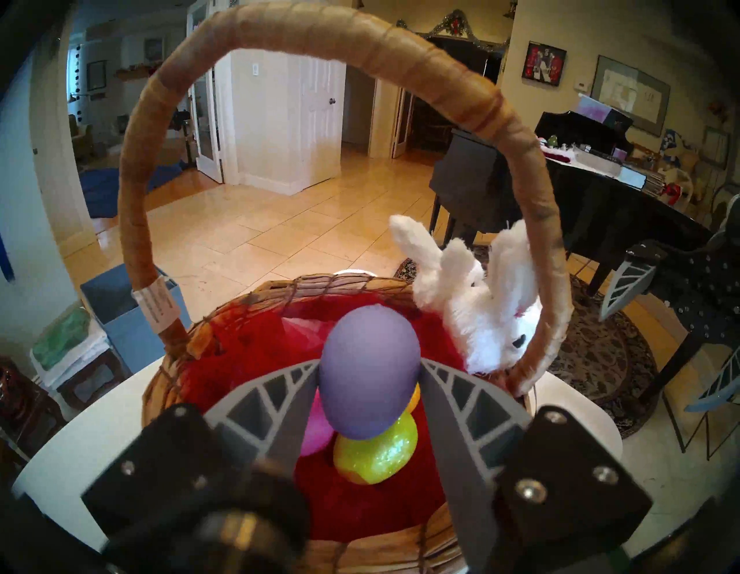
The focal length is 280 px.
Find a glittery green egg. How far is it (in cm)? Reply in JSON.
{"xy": [375, 453], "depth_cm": 12.3}
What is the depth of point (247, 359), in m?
0.181
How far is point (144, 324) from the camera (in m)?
0.982
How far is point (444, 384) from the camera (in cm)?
9.6
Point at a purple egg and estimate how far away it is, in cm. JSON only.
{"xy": [370, 377], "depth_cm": 10.8}
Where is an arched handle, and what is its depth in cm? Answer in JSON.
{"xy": [320, 23], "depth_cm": 6.3}
